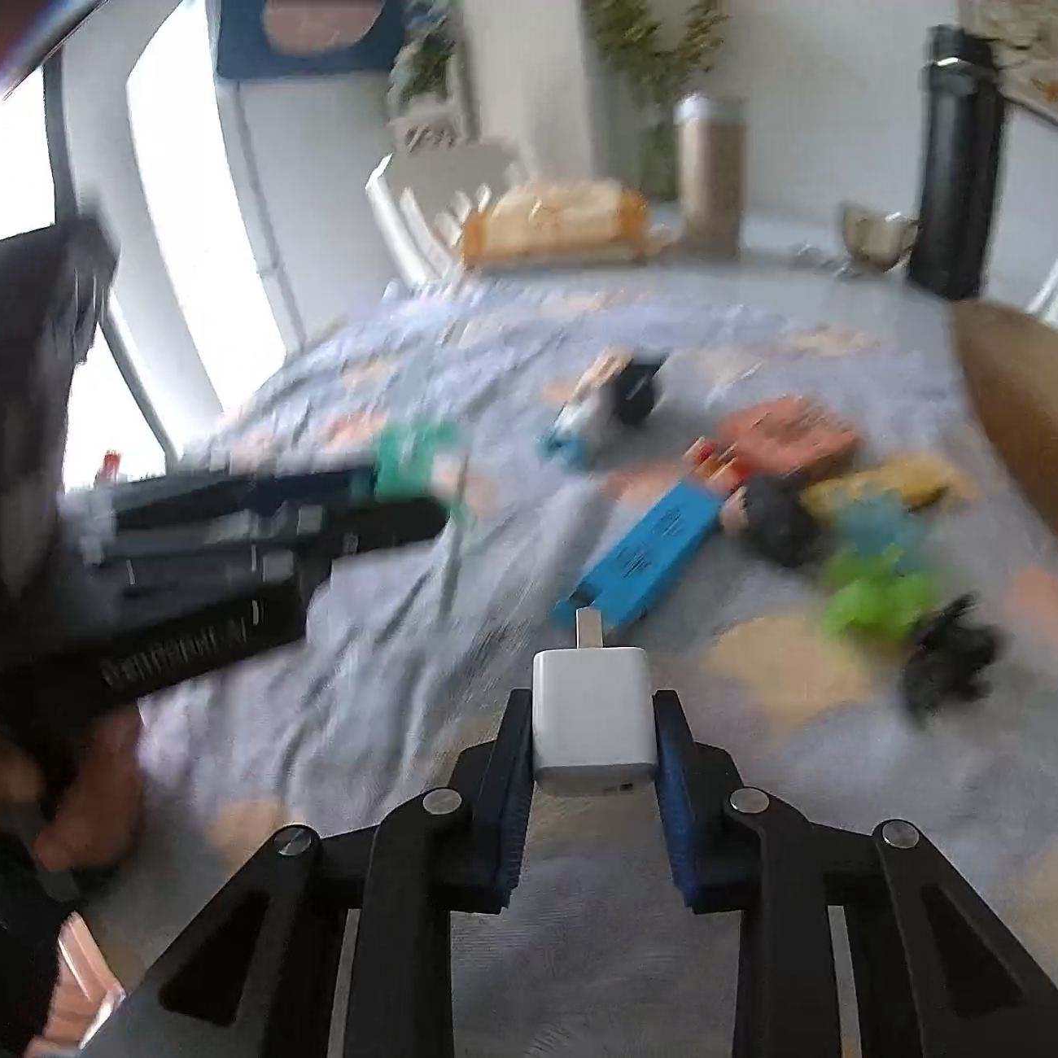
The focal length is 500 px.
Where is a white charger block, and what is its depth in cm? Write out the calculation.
Pixel: (595, 717)
Endpoints: (532, 703), (652, 697)
Size in the image = √((652 - 532)² + (703 - 697)²) = 120 px
Real size ≈ 2.6 cm
Depth = focal length × real size / size in the image = 500 × 2.6 / 120 = 10.8 cm
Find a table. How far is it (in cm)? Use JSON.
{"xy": [867, 773], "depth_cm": 12.6}
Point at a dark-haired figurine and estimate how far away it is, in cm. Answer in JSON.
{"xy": [611, 404], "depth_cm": 21.5}
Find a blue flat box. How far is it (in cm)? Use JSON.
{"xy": [652, 554], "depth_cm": 17.2}
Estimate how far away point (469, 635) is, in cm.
16.9
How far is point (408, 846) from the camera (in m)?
0.064
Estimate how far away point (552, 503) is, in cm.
20.9
